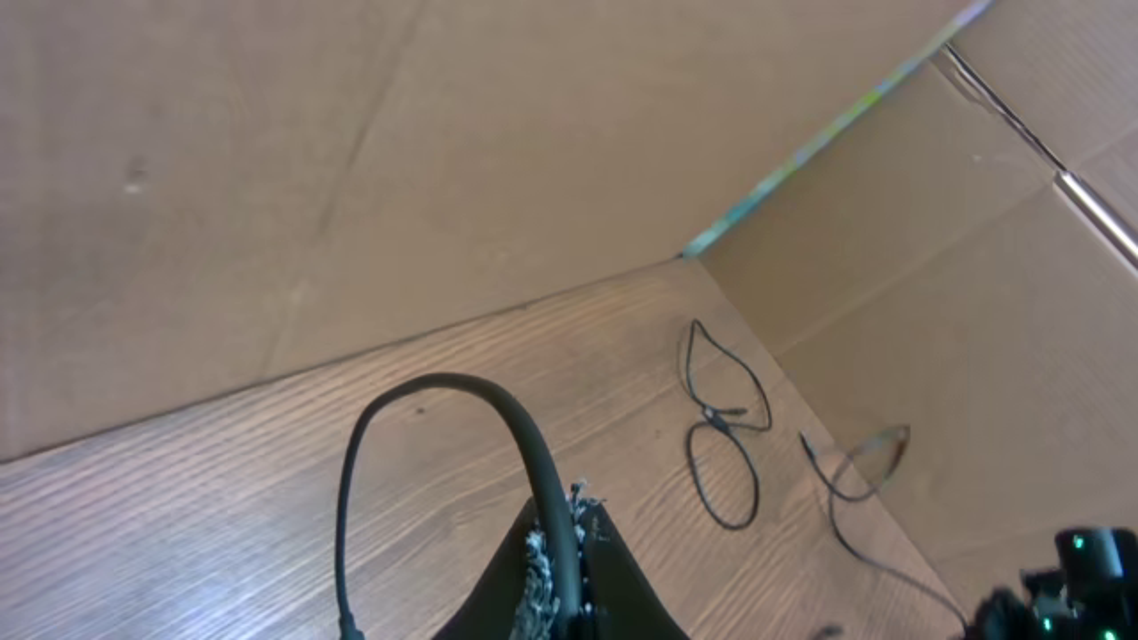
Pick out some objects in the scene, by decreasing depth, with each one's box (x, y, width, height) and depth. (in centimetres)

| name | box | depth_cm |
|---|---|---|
| black cable | [681, 318, 92, 212] | 76.9 |
| brown cardboard sheet | [702, 59, 349, 297] | 75.2 |
| brown cardboard sheet | [781, 187, 357, 396] | 74.5 |
| brown cardboard sheet | [0, 0, 967, 459] | 26.7 |

